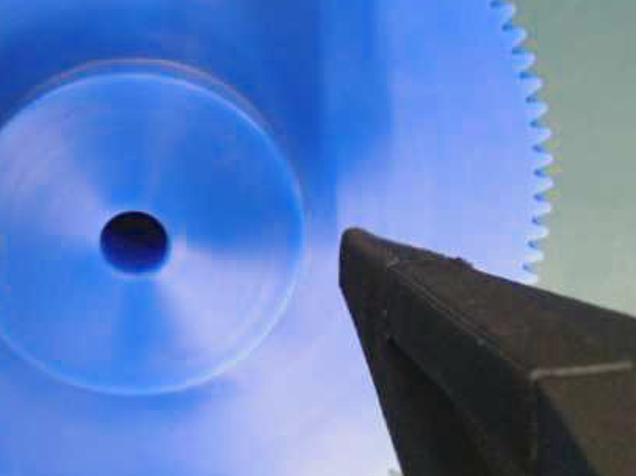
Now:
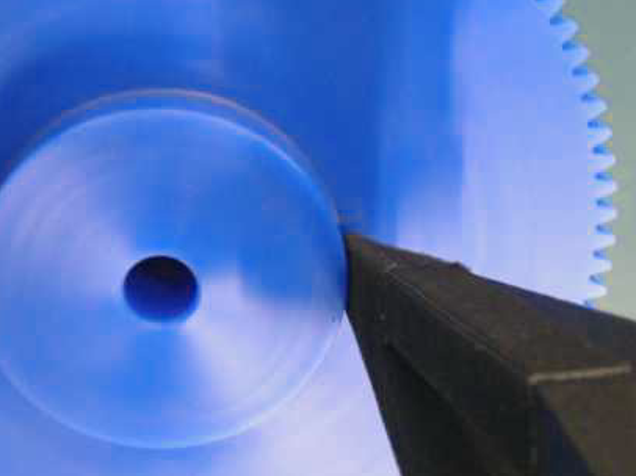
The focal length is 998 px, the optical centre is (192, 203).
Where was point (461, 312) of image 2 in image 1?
on the gripper
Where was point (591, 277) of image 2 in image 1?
[529, 222]
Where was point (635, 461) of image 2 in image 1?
on the gripper
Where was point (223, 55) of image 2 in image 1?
[185, 27]
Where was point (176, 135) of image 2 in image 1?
[145, 99]
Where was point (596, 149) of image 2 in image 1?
[528, 99]
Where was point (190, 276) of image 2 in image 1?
[161, 229]
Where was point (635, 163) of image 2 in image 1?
[565, 118]
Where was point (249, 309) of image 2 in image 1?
[218, 258]
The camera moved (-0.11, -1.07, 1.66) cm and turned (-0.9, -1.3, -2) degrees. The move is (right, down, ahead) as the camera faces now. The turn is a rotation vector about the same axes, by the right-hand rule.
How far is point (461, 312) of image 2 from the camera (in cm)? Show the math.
In image 1: it moves with the camera, so can't triangulate
Depth ≈ 11.7 cm
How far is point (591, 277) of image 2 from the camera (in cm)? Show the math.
In image 1: (529, 222)
Lens distortion: small
Without the rotation = (529, 222) rotated by (0.9, 1.3, 2) degrees = (554, 219)
Shift in y = 219 - 277 = -58 px
Pixels from centre = 219 - 203 = 16 px
Depth = (focal length × move down - pixels from centre × move ahead) / shift = (998 × (-1.07) - 16 × 1.66) / (-58) = (-1067.86 - 26.56) / (-58) = -1094.42 / (-58) = 18.9 cm
